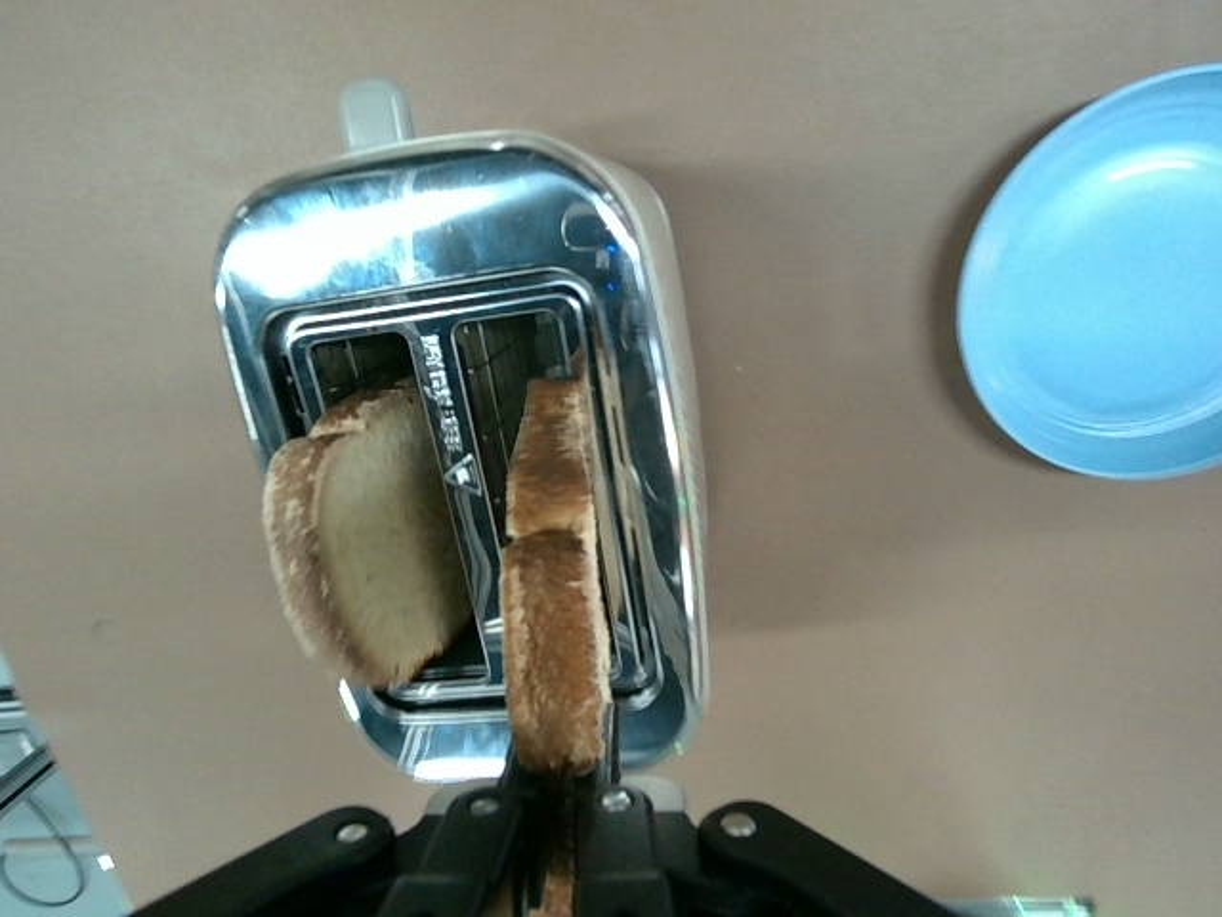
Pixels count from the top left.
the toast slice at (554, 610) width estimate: 0.020 metres
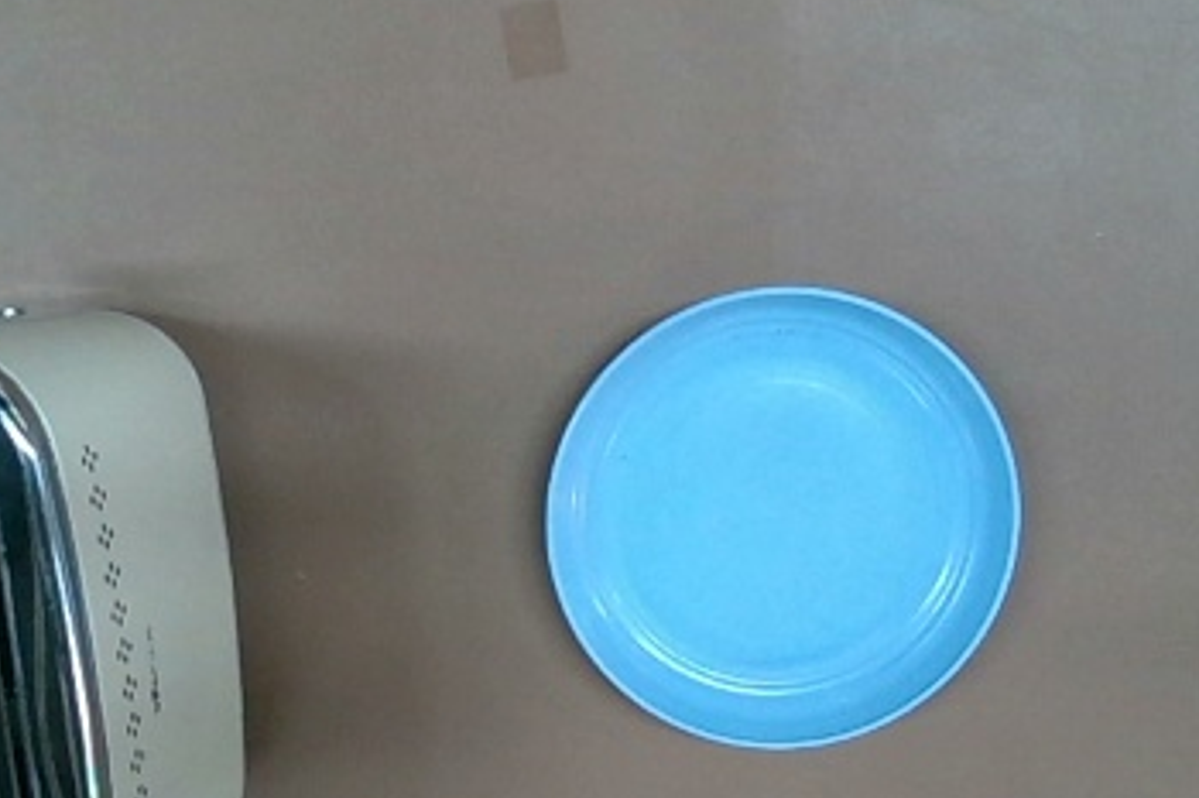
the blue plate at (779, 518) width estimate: 0.201 metres
